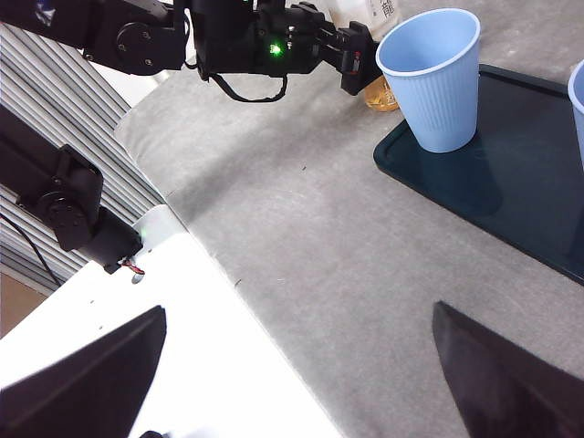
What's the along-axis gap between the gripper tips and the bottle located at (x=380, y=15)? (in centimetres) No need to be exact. 35
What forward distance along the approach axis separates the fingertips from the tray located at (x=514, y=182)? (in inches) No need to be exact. 9
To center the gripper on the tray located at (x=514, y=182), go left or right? right
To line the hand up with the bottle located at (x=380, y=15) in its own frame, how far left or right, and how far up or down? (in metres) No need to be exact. right by 0.08 / up by 0.11
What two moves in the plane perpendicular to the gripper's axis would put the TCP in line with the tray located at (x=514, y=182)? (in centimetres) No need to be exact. right by 18 / down by 3
